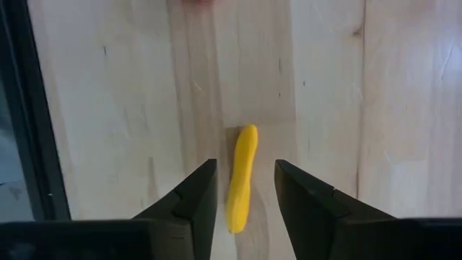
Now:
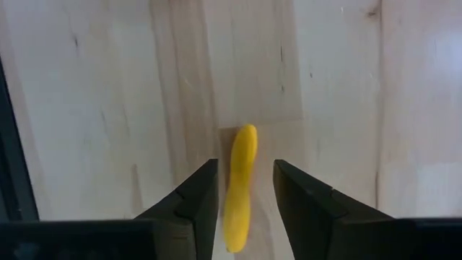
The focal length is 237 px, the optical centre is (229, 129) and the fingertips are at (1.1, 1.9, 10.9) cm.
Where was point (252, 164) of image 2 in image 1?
[252, 158]
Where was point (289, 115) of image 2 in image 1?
[284, 116]
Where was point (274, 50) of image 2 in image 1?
[273, 62]
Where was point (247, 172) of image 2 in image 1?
[248, 166]
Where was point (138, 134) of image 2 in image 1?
[155, 131]
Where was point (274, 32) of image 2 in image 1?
[274, 47]
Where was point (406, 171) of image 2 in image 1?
[383, 168]
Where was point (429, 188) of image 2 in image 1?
[402, 183]
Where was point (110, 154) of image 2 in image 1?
[130, 147]
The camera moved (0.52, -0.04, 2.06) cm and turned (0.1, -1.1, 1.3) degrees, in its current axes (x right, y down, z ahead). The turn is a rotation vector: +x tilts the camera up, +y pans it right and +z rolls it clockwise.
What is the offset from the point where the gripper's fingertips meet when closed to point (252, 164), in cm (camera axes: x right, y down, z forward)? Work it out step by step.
Same point in image 1: (252, 158)
Lens distortion: small
Corrected for the turn = (252, 158) rotated by (-0.1, 1.1, -1.3) degrees = (257, 158)
Disparity in y = 158 - 164 = -6 px, too small to triangulate
Estimated depth ≈ 11.8 cm
Right of the camera = (x - centre x) × depth / focal length = (252 - 229) × 11.8 / 237 = 1.1 cm
Down from the camera = (y - centre y) × depth / focal length = (164 - 129) × 11.8 / 237 = 1.7 cm
Offset = (right, down, depth) - fingertips = (1.1, 1.7, 11.8) - (1.1, 1.9, 10.9) = (0.0, -0.2, 0.9) cm
Is that point where the fingertips would close? maybe
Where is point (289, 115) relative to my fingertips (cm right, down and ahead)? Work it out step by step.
Same point in image 1: (284, 116)
Lens distortion: small
Corrected for the turn = (284, 116) rotated by (-0.1, 1.1, -1.3) degrees = (289, 115)
Disparity in x = 289 - 289 = 0 px, too small to triangulate
Estimated depth ≈ 12.2 cm
Right of the camera = (x - centre x) × depth / focal length = (289 - 229) × 12.2 / 237 = 3.1 cm
Down from the camera = (y - centre y) × depth / focal length = (115 - 129) × 12.2 / 237 = -0.7 cm
Offset = (right, down, depth) - fingertips = (3.1, -0.7, 12.2) - (1.1, 1.9, 10.9) = (2.0, -2.6, 1.3) cm
Is that point where the fingertips would close? no
